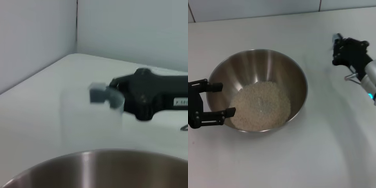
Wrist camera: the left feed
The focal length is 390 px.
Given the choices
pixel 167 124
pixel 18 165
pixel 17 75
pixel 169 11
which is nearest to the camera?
pixel 18 165

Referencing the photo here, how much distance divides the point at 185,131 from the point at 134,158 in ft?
0.829

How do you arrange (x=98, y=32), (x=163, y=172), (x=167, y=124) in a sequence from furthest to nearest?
(x=98, y=32) > (x=167, y=124) > (x=163, y=172)

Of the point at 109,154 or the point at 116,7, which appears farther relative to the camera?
the point at 116,7

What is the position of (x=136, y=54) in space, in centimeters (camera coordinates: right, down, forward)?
(9.5, -9.0, 88.3)

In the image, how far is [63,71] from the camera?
80.2cm

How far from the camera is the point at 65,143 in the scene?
0.543 meters

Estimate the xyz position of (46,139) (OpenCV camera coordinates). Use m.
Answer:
(-0.066, 0.064, 0.555)

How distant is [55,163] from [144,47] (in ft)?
1.857

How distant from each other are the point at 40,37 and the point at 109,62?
0.169m

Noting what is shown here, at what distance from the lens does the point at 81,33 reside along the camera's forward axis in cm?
92.3

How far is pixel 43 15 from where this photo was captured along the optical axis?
77.1 centimetres

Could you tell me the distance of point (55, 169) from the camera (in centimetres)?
34.9

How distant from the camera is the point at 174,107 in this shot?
0.446 metres

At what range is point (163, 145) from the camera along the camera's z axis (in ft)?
1.806

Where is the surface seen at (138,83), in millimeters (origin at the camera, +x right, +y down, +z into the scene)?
(51, -12, 451)

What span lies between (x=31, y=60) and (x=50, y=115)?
7.02 inches

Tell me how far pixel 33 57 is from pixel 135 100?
14.71 inches

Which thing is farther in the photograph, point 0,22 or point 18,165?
point 0,22

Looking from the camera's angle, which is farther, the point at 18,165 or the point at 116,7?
the point at 116,7

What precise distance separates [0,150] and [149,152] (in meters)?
0.240

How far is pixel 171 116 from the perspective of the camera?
0.637 m

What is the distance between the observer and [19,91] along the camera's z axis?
0.700 m
